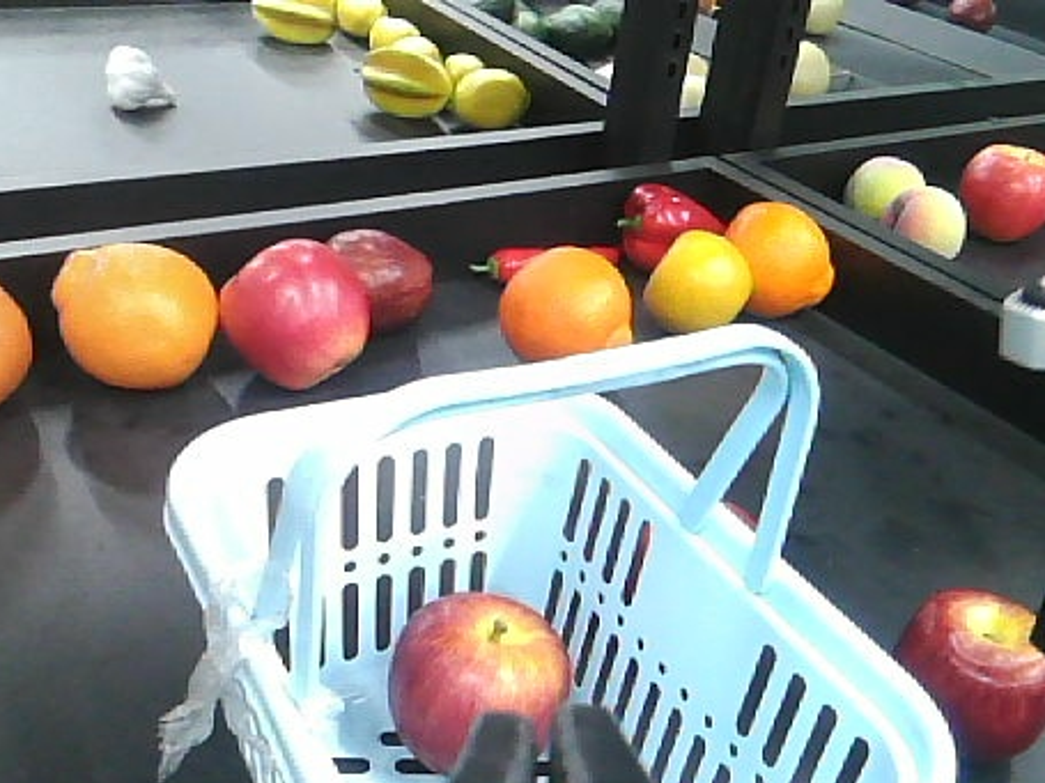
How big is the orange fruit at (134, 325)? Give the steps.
True span: about 8.8 cm
Edges: (134, 244), (134, 389)
Span in the image = 389 - 244 = 145 px
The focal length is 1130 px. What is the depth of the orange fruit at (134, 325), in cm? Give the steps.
Distance from the camera = focal length * true span / span in the image = 1130 * 8.8 / 145 = 68.6 cm
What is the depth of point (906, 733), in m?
0.364
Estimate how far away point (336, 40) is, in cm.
140.6
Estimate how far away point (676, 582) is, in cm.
45.7
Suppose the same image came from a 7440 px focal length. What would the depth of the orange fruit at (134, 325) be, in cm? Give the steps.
Distance from the camera = focal length * true span / span in the image = 7440 * 8.8 / 145 = 451.5 cm
